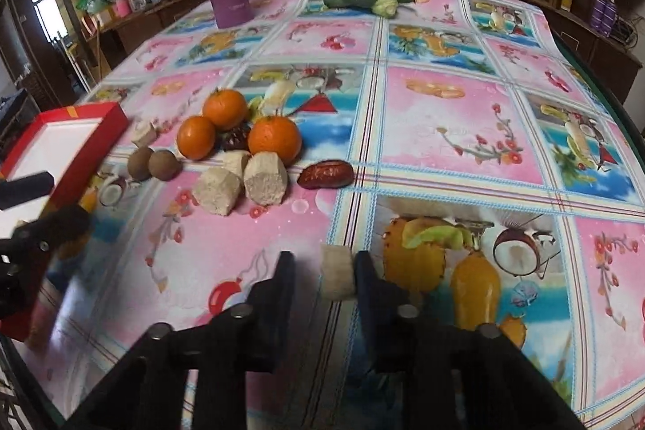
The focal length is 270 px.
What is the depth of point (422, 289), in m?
0.121
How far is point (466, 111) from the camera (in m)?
0.197
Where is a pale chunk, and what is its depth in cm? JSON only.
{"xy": [264, 174], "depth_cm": 14.4}
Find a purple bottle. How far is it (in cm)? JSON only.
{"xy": [232, 9], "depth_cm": 36.0}
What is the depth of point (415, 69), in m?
0.239
